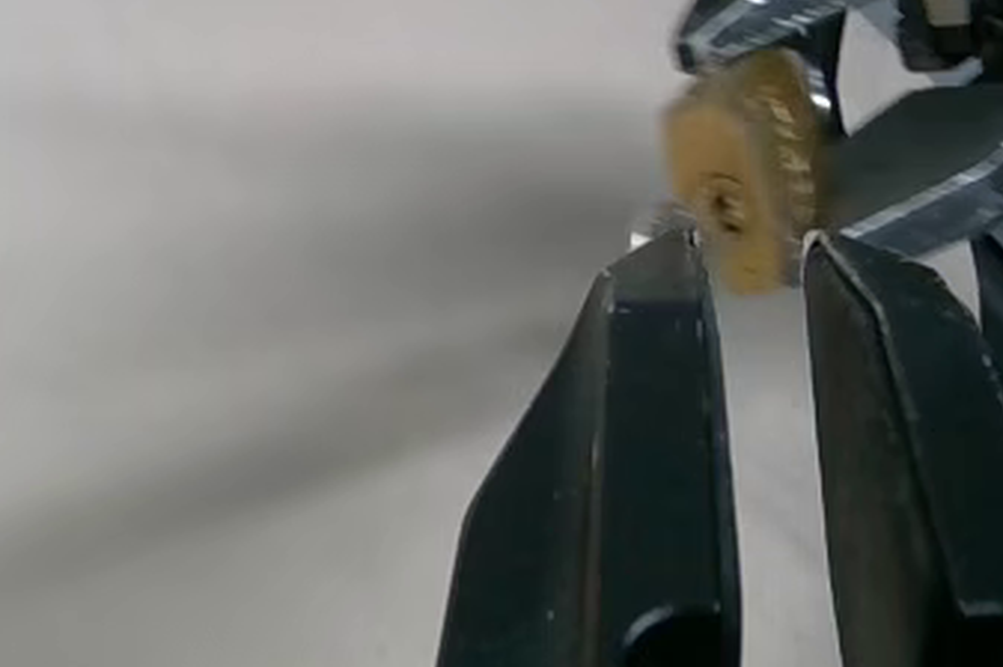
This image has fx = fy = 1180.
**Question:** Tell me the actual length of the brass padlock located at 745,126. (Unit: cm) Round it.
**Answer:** 3 centimetres

